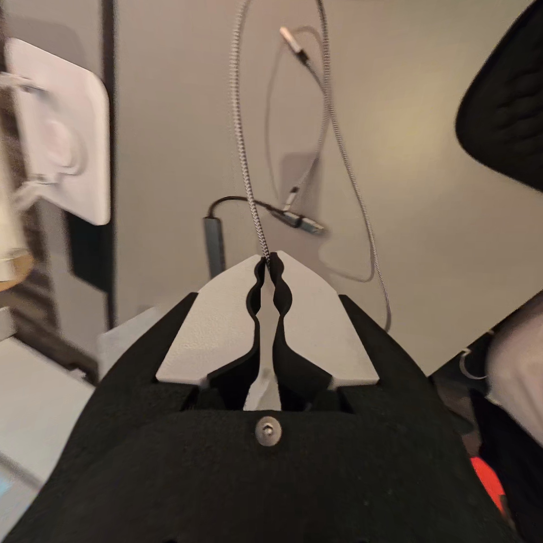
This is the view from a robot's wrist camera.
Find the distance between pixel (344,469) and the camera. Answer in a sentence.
Pixel (344,469) is at a depth of 4.4 cm.
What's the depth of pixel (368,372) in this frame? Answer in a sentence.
The distance from the camera to pixel (368,372) is 6.6 cm.
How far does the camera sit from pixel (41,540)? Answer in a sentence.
The camera sees pixel (41,540) at a depth of 3.6 cm.
